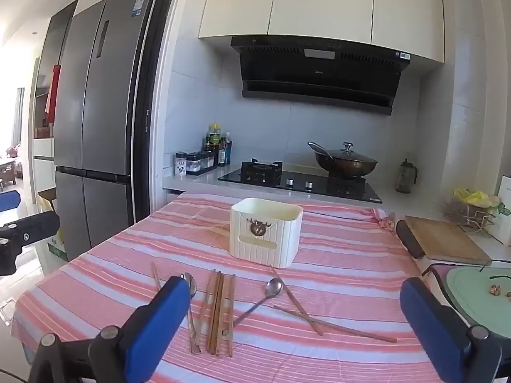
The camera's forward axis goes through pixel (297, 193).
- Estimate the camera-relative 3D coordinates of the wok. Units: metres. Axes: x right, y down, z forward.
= (0.231, -0.173, 1.121)
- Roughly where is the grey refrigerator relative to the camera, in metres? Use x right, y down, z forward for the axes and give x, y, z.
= (-1.052, -0.363, 1.002)
